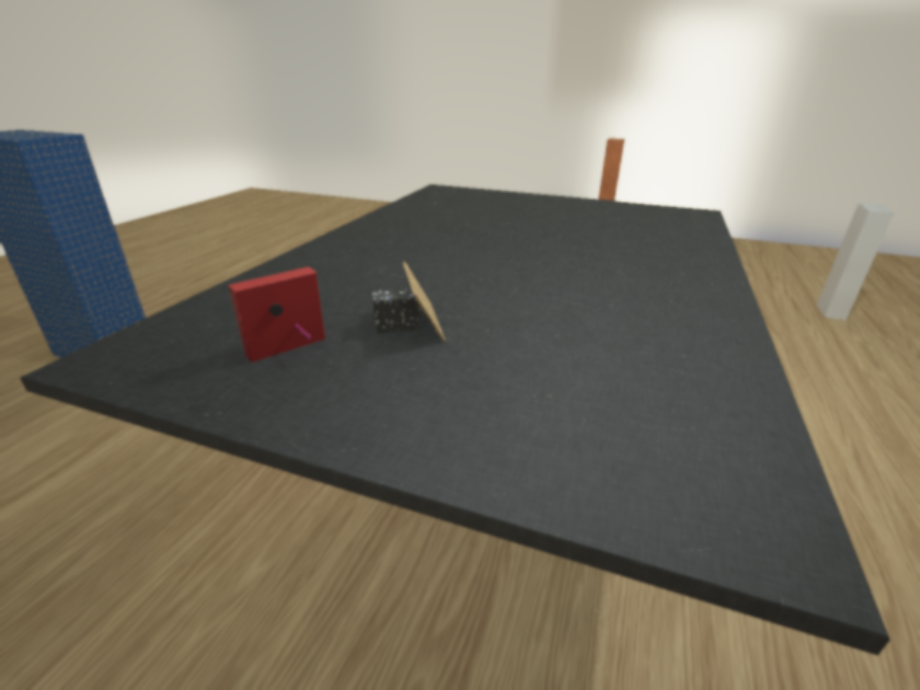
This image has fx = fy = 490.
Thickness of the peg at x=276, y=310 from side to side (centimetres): 2
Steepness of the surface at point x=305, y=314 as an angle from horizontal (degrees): 90
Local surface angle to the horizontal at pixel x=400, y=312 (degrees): 90
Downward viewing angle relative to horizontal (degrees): 29
